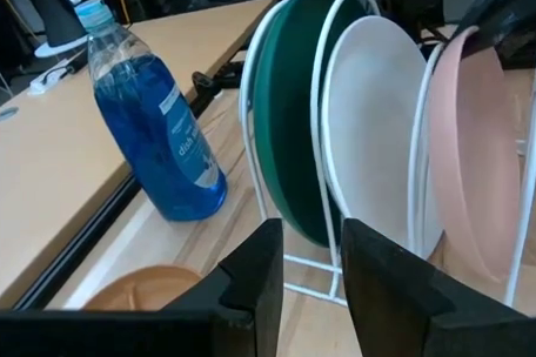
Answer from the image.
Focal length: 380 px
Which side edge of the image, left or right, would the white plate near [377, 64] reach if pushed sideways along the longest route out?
Left

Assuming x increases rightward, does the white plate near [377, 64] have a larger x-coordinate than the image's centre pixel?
Yes

